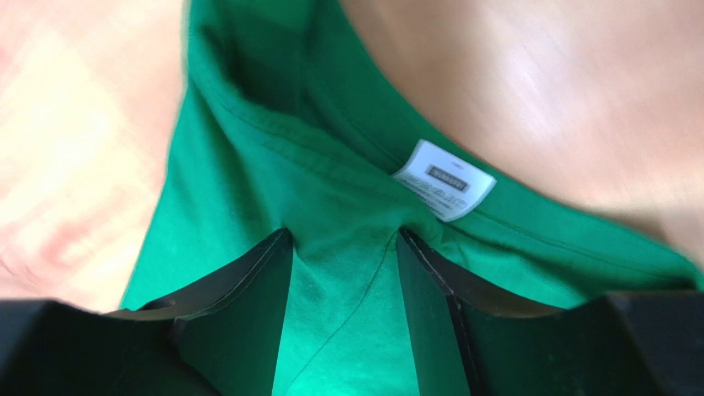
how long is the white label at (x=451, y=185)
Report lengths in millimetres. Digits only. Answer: 32
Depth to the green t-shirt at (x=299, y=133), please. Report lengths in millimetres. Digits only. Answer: 128
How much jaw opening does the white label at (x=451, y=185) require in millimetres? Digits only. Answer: 21
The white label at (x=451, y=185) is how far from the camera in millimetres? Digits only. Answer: 133
